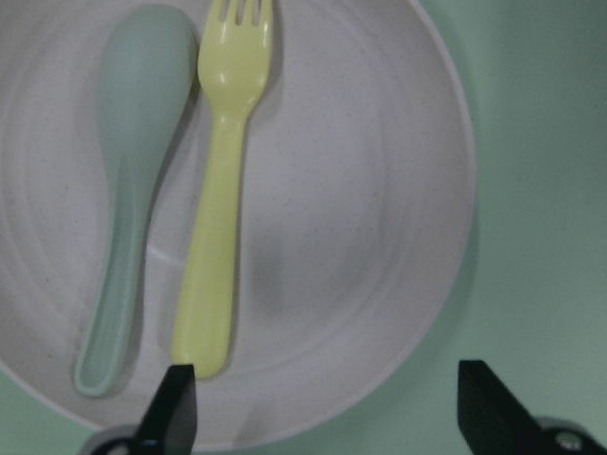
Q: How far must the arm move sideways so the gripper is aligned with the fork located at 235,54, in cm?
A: Left by 3.2 cm.
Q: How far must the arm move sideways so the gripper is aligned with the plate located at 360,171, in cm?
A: Right by 1.6 cm.
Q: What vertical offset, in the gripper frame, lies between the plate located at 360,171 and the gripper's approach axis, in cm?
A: Up by 6.6 cm.
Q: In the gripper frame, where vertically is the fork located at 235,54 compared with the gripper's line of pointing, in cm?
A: Up by 10.9 cm.
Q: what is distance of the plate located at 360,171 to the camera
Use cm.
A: 19.1 cm.
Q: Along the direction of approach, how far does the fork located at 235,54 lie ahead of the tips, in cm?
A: 3.1 cm.
